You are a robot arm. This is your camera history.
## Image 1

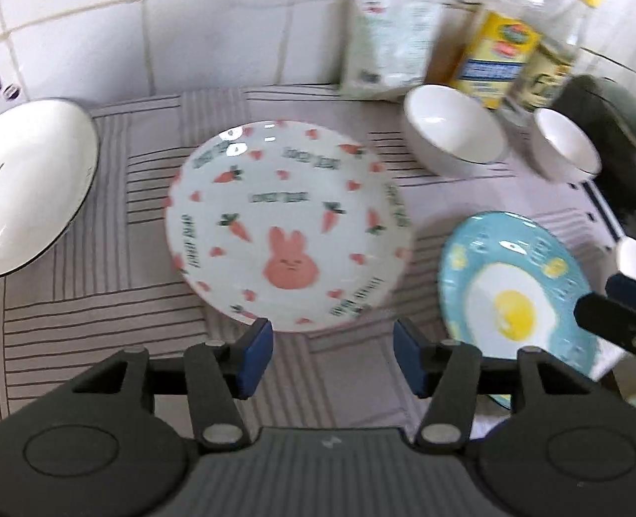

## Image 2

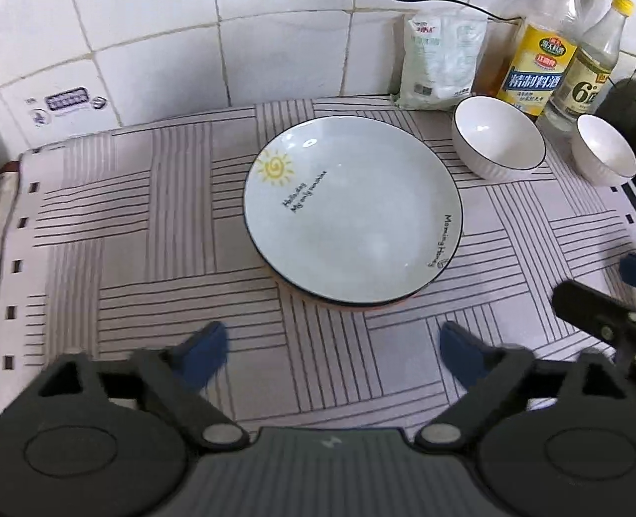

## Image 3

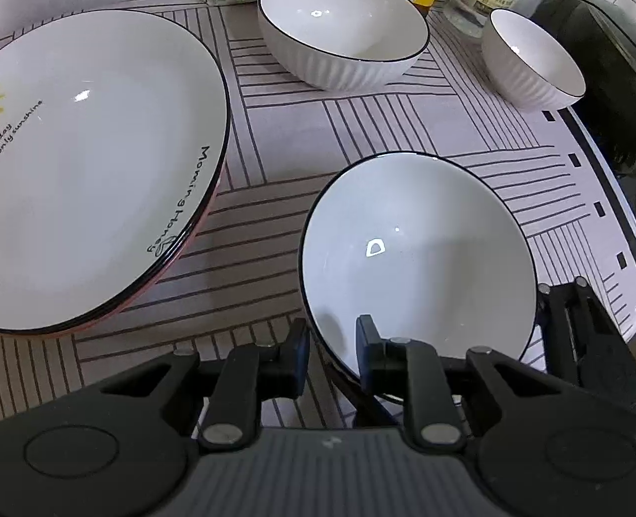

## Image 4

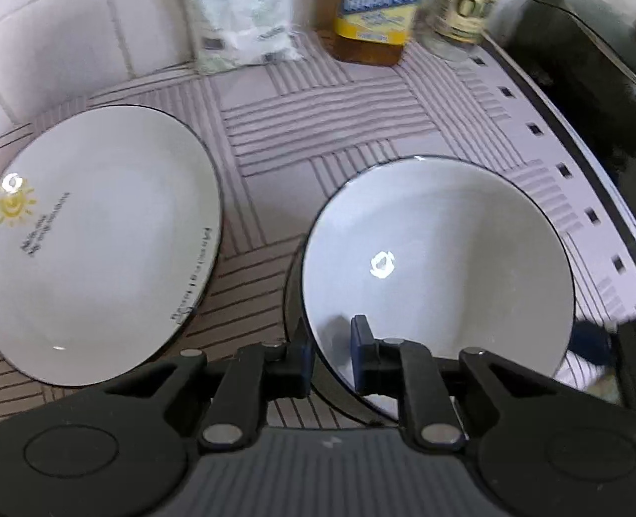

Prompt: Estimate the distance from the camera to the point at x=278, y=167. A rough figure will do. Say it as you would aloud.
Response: Thirty centimetres

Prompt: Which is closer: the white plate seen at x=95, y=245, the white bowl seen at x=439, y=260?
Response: The white bowl

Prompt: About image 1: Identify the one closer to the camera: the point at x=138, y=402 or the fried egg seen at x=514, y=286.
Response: The point at x=138, y=402

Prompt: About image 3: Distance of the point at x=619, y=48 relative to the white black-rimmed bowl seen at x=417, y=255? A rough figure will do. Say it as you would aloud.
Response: Thirty-eight centimetres

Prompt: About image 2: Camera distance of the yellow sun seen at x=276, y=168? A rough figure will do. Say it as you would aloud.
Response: Thirty-six centimetres

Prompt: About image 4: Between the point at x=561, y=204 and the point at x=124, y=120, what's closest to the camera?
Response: The point at x=124, y=120

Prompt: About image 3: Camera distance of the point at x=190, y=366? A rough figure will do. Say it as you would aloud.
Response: Nine centimetres

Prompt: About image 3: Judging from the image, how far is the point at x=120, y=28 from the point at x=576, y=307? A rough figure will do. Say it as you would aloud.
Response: Thirty-two centimetres

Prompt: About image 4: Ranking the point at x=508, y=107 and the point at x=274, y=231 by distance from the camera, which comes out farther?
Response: The point at x=508, y=107

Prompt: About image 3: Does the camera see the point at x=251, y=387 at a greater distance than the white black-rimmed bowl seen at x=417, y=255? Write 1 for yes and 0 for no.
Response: 0

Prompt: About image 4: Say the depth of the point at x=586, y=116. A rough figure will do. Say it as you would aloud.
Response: Thirty-six centimetres

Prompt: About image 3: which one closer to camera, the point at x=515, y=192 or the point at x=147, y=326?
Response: The point at x=147, y=326

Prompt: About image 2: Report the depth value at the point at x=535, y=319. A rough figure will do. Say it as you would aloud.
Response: Thirty-three centimetres

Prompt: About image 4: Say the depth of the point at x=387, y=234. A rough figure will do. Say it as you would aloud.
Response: Eighteen centimetres

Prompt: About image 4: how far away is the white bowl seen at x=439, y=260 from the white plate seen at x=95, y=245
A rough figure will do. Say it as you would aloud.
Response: Twenty-five centimetres

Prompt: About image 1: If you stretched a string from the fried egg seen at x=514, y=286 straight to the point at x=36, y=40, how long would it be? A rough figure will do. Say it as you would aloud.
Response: Fifty-four centimetres

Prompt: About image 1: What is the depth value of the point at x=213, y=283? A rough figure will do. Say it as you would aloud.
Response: Twenty-six centimetres

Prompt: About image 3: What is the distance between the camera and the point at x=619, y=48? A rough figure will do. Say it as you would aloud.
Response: Twenty-seven centimetres

